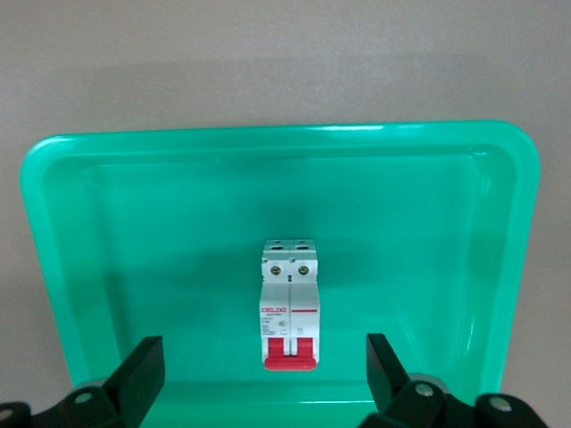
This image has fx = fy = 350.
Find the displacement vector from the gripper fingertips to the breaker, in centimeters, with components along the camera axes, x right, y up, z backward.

(1.3, 1.1, -4.5)

